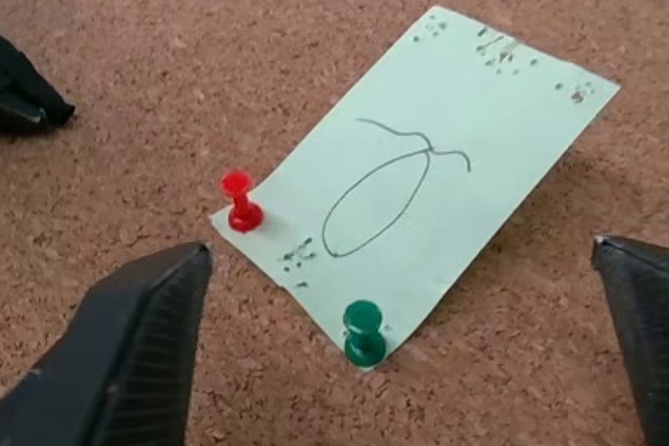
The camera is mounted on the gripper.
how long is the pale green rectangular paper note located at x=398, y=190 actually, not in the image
I'd say 7.3 centimeters.
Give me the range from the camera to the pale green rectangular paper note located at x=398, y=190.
It's about 14.3 centimeters away.
